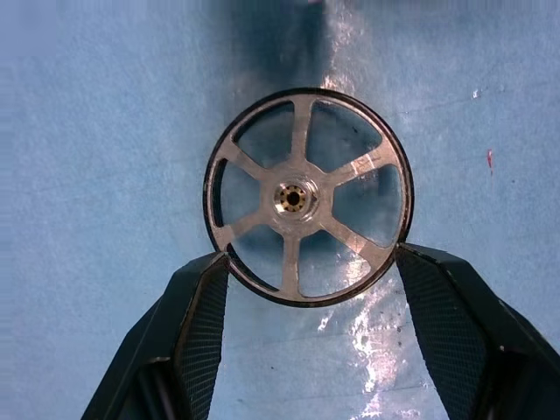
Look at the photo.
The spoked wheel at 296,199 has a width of 9.0 centimeters.
